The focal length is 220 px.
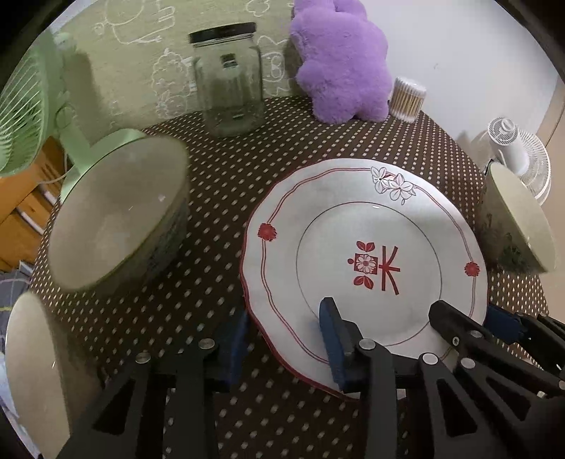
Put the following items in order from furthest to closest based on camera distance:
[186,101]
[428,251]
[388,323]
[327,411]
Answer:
[186,101], [428,251], [388,323], [327,411]

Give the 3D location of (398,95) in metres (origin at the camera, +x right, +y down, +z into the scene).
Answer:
(0.179, -0.236, 0.246)

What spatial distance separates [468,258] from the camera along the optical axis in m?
0.12

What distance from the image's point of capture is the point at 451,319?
9.4cm

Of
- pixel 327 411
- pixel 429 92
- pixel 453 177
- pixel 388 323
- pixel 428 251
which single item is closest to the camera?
pixel 327 411

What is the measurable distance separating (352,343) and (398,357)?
21 mm

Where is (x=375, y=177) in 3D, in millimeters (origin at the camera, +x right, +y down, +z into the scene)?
(76, -56, 163)

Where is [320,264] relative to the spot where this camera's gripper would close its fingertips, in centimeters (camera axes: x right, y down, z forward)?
(2.5, -2.2, 1.5)

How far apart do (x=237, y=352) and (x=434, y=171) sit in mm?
279

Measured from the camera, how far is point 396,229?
15.8 centimetres

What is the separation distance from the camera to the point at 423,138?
253 millimetres

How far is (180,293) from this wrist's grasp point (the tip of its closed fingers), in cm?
7.5

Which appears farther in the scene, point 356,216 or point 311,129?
point 311,129

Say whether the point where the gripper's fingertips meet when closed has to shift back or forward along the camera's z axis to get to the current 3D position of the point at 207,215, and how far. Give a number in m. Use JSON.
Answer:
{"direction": "forward", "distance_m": 0.047}

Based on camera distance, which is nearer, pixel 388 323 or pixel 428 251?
pixel 388 323

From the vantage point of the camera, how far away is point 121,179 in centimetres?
13.3

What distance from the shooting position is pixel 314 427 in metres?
0.10

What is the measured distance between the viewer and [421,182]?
0.15 meters

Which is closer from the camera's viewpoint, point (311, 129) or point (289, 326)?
point (289, 326)

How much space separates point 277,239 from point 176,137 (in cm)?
23.1

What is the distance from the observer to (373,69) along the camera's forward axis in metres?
0.19

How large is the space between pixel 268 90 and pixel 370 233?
0.30 m

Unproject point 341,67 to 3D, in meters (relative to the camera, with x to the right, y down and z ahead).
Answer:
(0.068, -0.211, 0.186)

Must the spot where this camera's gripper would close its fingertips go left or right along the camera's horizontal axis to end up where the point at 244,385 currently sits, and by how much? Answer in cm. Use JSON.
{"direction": "left", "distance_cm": 2.4}

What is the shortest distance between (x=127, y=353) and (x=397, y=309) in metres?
0.20

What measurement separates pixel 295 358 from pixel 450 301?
11.7 cm

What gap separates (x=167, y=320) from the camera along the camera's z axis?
0.431 feet
